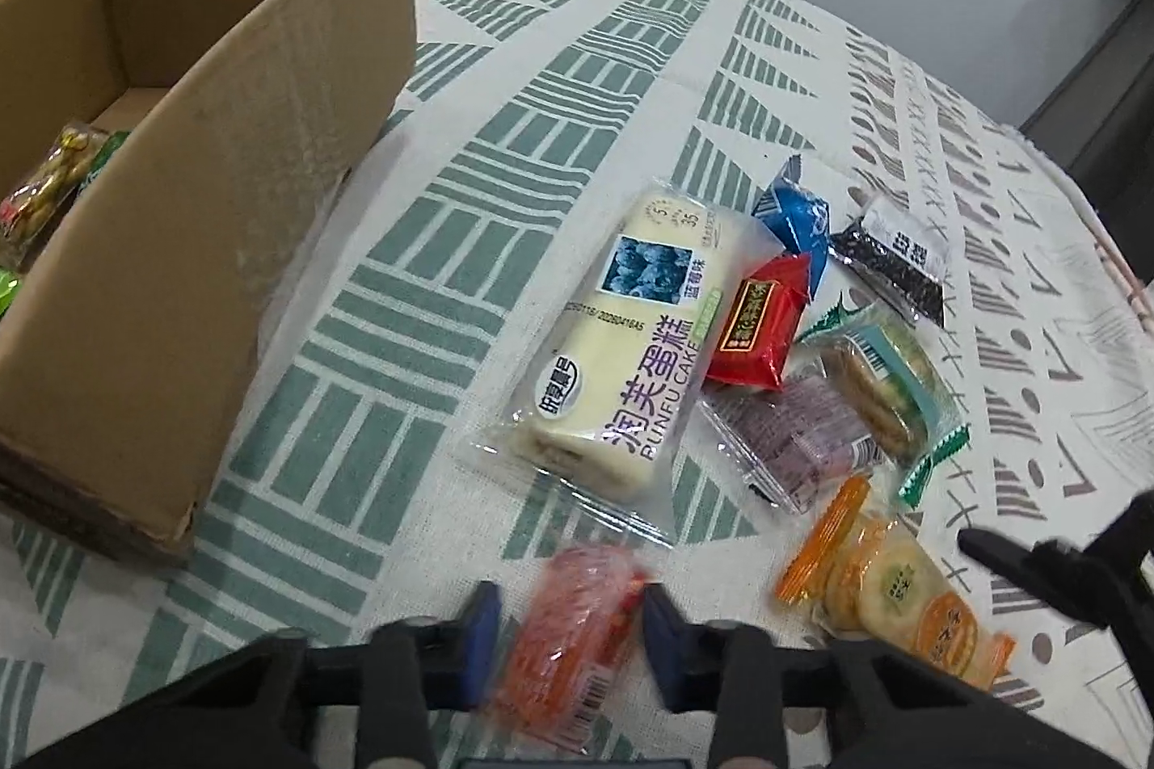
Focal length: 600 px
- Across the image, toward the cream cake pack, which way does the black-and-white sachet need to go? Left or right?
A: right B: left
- B
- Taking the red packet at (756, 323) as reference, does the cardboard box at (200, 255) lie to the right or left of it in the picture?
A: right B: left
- B
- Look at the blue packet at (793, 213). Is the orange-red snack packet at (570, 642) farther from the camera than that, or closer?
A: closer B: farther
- A
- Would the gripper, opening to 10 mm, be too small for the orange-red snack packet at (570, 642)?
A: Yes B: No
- A
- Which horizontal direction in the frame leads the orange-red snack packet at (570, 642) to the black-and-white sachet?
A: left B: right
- B
